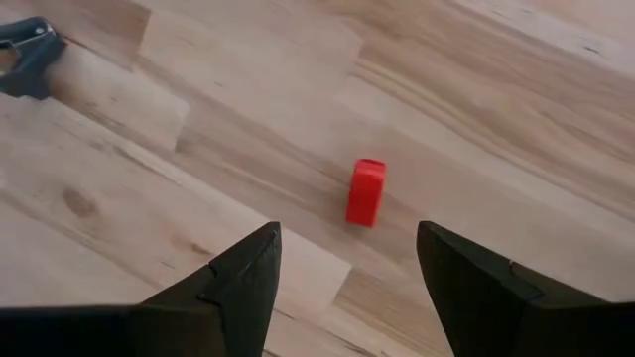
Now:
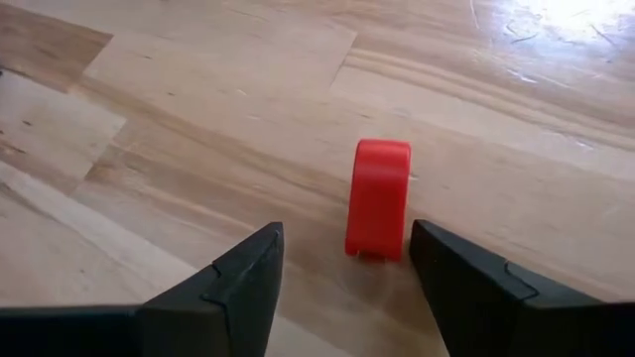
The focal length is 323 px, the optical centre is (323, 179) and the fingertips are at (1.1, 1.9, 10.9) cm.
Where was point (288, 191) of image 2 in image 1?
[311, 174]
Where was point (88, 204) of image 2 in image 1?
[186, 170]
